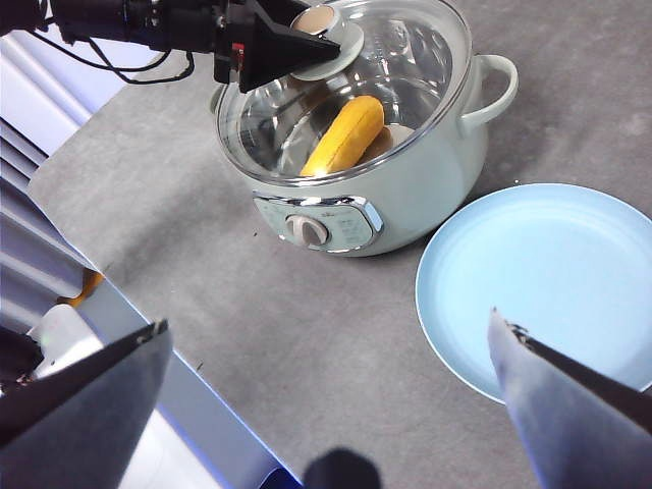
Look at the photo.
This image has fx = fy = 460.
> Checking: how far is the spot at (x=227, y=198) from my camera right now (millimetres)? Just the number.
587
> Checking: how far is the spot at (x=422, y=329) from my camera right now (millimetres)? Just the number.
410
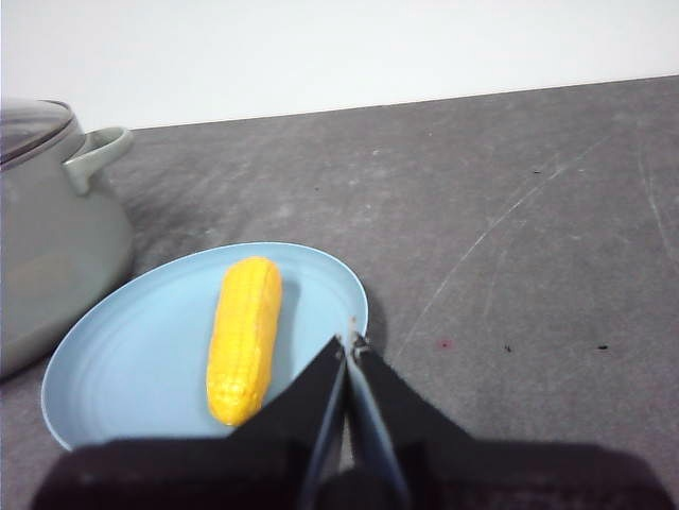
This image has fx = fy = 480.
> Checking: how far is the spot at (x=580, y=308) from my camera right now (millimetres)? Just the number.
310
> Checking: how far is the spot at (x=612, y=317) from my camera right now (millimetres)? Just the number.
299
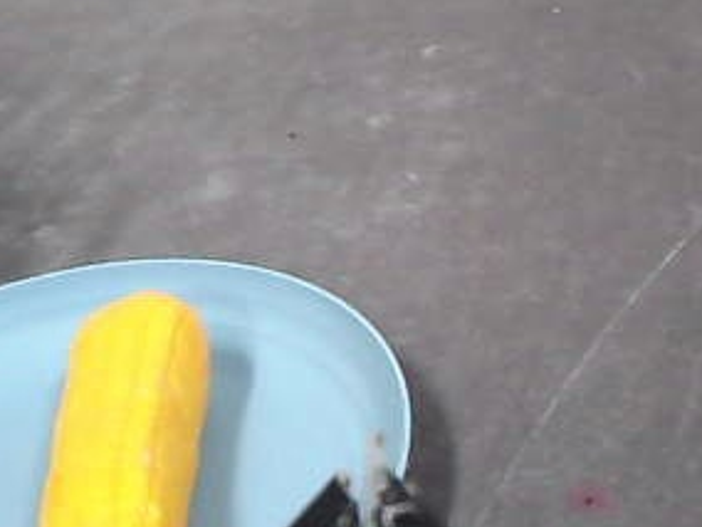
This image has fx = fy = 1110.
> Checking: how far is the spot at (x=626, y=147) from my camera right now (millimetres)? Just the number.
469
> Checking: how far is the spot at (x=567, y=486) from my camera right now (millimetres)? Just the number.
304
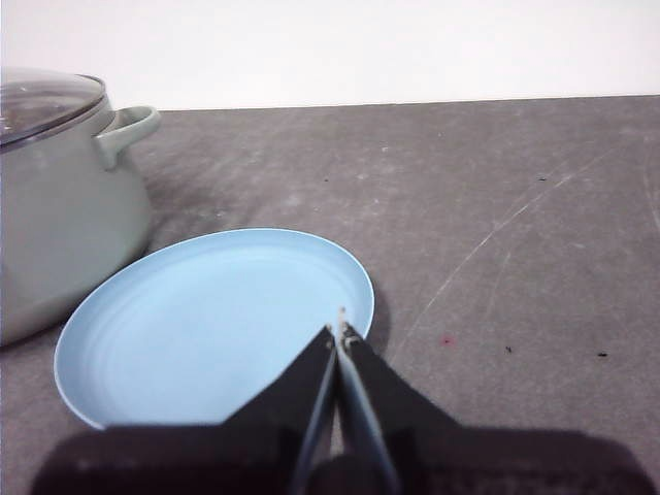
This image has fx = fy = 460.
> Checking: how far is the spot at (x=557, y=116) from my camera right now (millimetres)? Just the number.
633
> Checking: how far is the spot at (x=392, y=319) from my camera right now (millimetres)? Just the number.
319
